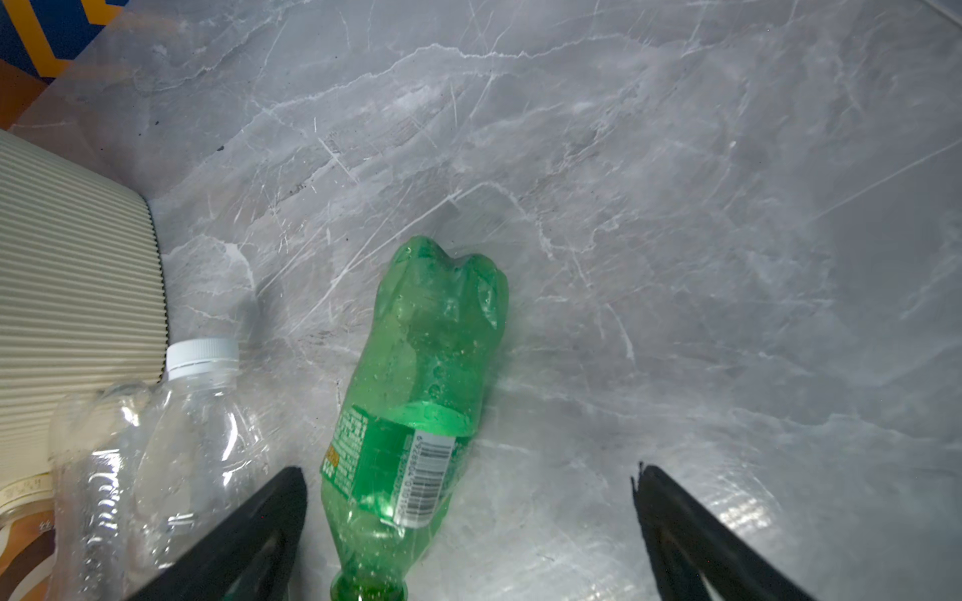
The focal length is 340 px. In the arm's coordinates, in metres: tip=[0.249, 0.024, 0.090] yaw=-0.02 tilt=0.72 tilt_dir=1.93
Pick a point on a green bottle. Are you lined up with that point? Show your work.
Green bottle: pixel (406, 428)
Where the gripper would land, going straight down: (515, 429)
Gap right in the picture ≈ -0.029 m
Gap up in the picture ≈ 0.008 m
Picture right, in the arm's axes = (cos(yaw), sin(yaw)) = (cos(-0.02), sin(-0.02)) = (1.000, -0.020)
Picture up, in the arm's axes = (-sin(yaw), cos(yaw)) = (0.020, 1.000)
Move = gap right × picture right + gap up × picture up = -0.029 × (1.000, -0.020) + 0.008 × (0.020, 1.000) = (-0.029, 0.009) m
New position = tip + move = (0.249, 0.024) + (-0.029, 0.009) = (0.220, 0.033) m
Length of the move = √((-0.029)² + 0.009²) = 0.030 m
Lined up (within 0.02 m)? 0.030 ≥ 0.02, so no
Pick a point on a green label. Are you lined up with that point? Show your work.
Green label: pixel (392, 466)
Where the gripper would land, going straight down: (515, 429)
Gap right in the picture ≈ -0.034 m
Gap up in the picture ≈ -0.004 m
Picture right, in the arm's axes = (cos(yaw), sin(yaw)) = (cos(-0.02), sin(-0.02)) = (1.000, -0.020)
Picture up, in the arm's axes = (-sin(yaw), cos(yaw)) = (0.020, 1.000)
Move = gap right × picture right + gap up × picture up = -0.034 × (1.000, -0.020) + (-0.004) × (0.020, 1.000) = (-0.034, -0.003) m
New position = tip + move = (0.249, 0.024) + (-0.034, -0.003) = (0.215, 0.021) m
Length of the move = √((-0.034)² + (-0.003)²) = 0.034 m
Lined up (within 0.02 m)? 0.034 ≥ 0.02, so no
